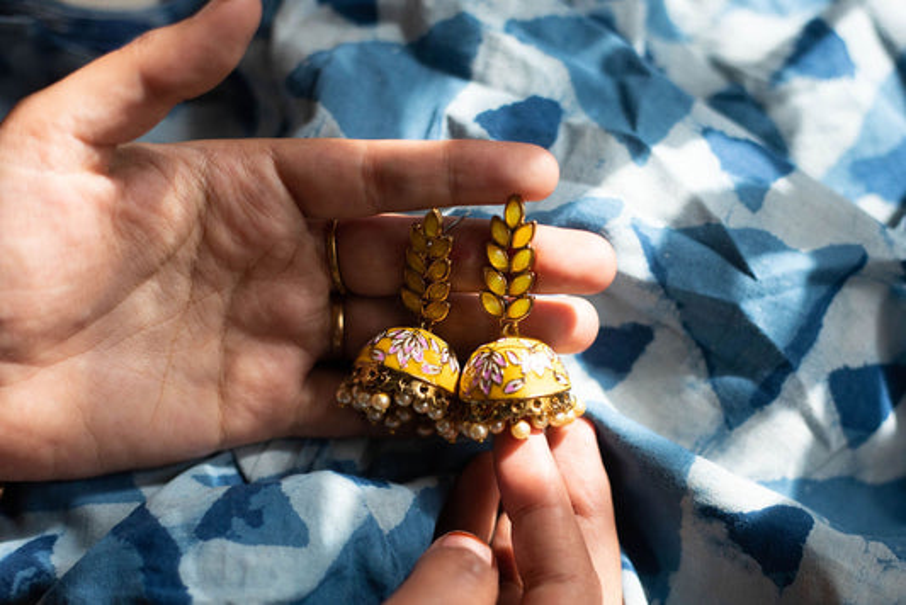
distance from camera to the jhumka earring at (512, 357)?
29.0cm.

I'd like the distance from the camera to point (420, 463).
31.8cm.

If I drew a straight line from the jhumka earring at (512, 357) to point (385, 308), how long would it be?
4.5cm.

